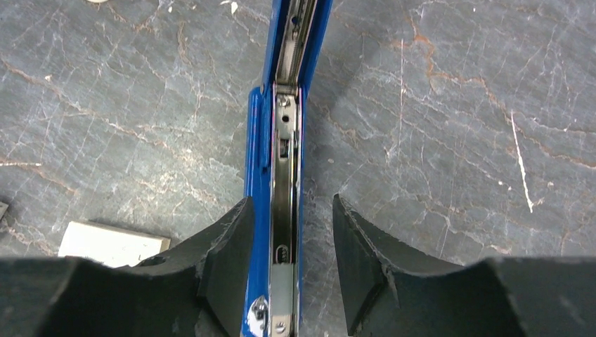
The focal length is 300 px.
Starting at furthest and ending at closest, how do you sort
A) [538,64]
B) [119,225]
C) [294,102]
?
[538,64] → [119,225] → [294,102]

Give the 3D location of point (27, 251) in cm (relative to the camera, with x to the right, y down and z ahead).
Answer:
(-16.4, 5.0, 18.4)

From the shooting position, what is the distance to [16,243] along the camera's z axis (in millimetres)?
184

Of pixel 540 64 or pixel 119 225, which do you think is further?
pixel 540 64

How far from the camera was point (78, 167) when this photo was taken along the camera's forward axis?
7.46 inches

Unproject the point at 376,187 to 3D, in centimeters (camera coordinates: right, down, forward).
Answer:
(5.2, 1.1, 19.6)

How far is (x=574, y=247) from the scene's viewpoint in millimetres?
199

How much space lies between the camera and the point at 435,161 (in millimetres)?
200

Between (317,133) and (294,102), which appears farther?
(317,133)

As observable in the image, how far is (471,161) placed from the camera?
201mm

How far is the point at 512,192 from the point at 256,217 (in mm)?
171

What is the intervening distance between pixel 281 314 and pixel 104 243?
4.26 inches

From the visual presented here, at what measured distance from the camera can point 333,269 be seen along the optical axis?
191mm

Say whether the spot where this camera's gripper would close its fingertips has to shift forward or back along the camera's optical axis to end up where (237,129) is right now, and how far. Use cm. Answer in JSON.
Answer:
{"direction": "forward", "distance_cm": 4.6}

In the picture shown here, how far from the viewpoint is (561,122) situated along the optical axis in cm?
20.6

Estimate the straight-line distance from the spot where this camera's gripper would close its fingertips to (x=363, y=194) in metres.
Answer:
0.06

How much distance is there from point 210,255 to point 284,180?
75 mm

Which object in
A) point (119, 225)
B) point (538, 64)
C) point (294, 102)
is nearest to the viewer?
point (294, 102)

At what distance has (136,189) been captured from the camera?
0.19 meters

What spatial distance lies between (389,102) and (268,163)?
0.332 feet

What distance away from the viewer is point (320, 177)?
0.20 meters

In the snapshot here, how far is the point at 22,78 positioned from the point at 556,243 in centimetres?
36.3

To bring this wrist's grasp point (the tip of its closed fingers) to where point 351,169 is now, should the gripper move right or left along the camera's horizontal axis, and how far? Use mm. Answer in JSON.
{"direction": "right", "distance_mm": 37}

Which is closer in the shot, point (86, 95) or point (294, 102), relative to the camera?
point (294, 102)

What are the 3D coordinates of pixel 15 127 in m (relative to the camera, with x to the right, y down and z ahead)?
(-0.178, -0.027, 0.190)

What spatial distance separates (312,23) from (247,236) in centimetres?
10.1

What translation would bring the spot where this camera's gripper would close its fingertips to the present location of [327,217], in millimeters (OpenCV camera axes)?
(22, 14, 44)
